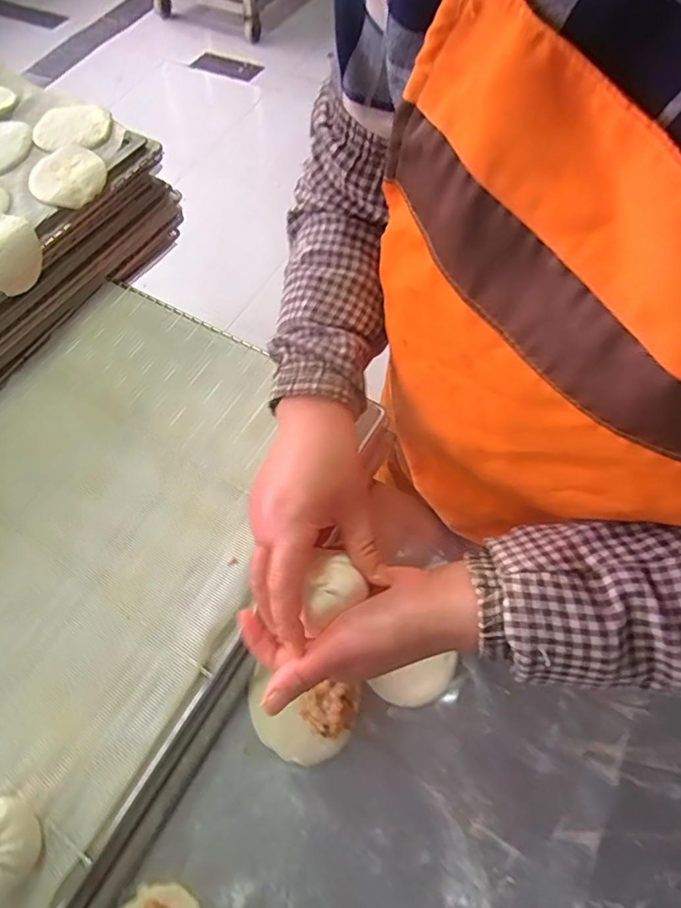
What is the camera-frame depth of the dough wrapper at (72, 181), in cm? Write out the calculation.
Opposite edges: (28, 177), (106, 177)
Real span across the view ≈ 8.8 cm
Span in the image = 106 - 28 = 78 px
Focal length ≈ 500 px
Distance from the camera = focal length · real span / span in the image = 500 · 8.8 / 78 = 56.4 cm
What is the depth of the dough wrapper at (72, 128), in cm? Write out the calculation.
Opposite edges: (32, 131), (112, 125)
Real span across the view ≈ 9.7 cm
Span in the image = √((112 - 32)² + (131 - 125)²) = 80 px
Distance from the camera = focal length · real span / span in the image = 500 · 9.7 / 80 = 60.6 cm
